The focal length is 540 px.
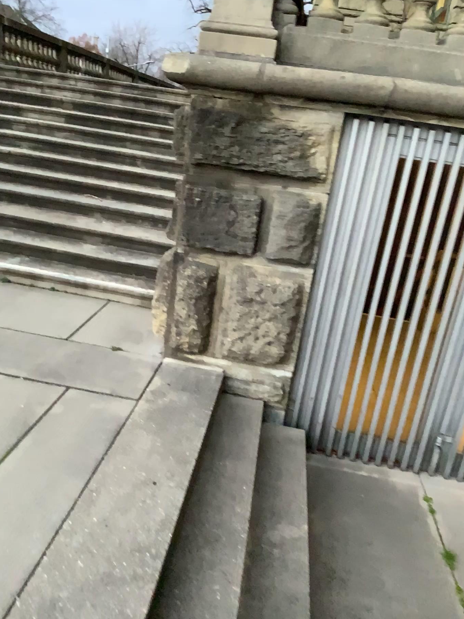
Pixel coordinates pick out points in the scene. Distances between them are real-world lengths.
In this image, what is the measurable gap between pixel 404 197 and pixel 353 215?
0.30m

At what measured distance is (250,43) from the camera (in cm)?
293

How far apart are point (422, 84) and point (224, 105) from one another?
3.44 ft

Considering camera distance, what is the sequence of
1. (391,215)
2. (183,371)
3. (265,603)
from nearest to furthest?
(265,603) < (391,215) < (183,371)

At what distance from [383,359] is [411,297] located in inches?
17.0

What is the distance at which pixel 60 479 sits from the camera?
224cm

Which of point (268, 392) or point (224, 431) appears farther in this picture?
point (268, 392)

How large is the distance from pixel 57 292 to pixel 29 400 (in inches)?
65.6

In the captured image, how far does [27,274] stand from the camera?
14.9 feet

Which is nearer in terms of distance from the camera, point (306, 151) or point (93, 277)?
point (306, 151)

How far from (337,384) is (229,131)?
68.5 inches

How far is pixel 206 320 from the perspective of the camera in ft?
11.0

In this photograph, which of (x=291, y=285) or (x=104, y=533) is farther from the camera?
(x=291, y=285)

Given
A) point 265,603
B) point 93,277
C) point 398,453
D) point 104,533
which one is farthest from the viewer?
point 93,277

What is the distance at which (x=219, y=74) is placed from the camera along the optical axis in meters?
2.85

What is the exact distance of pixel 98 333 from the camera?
371 centimetres

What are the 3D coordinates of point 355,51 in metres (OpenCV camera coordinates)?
(0.68, -1.41, 2.97)

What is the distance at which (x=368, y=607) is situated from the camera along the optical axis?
249 centimetres

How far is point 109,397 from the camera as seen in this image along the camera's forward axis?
9.61 feet

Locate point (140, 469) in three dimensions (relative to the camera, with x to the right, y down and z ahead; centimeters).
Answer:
(-40, 70, 237)

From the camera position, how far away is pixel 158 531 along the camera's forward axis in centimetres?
203

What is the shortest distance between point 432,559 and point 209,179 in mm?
2382

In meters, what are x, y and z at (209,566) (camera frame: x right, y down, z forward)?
(-0.09, 0.99, 2.10)
